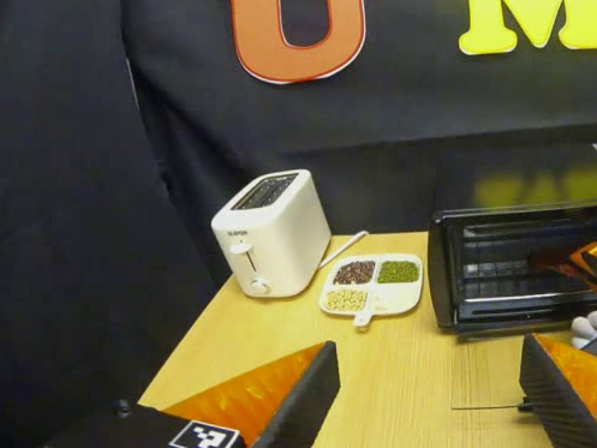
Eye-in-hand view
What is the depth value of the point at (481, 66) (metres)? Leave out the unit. 0.568
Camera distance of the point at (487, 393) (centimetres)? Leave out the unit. 33.5
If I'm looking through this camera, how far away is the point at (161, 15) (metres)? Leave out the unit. 0.655
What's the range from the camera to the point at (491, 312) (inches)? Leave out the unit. 15.6
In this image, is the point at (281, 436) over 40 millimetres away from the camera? yes
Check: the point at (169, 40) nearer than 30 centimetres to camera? no
